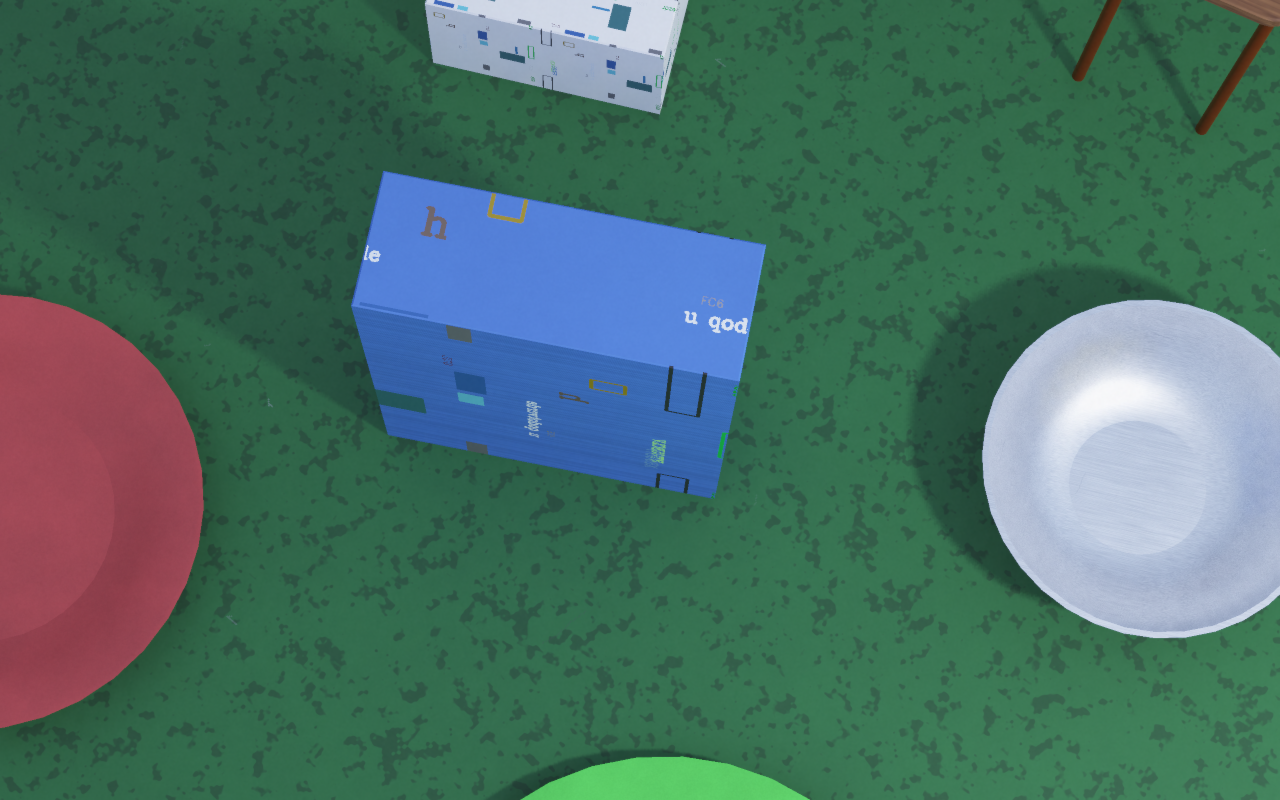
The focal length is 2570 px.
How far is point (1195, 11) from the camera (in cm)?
140.0
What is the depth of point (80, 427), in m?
1.32
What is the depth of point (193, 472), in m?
1.29
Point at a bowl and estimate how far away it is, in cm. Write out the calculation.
Pixel: (1142, 468)
Endpoints: (1131, 300), (1131, 633)
Apparent span = 633 - 300 = 333 px
Actual span ≈ 17.0 cm
Depth = focal length * actual span / apparent span = 2570 * 17.0 / 333 = 131.2 cm
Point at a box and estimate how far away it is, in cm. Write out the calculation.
Pixel: (554, 332)
Endpoints: (353, 297), (740, 371)
Apparent span = sqrt((740 - 353)^2 + (371 - 297)^2) = 394 px
Actual span ≈ 17.1 cm
Depth = focal length * actual span / apparent span = 2570 * 17.1 / 394 = 111.5 cm
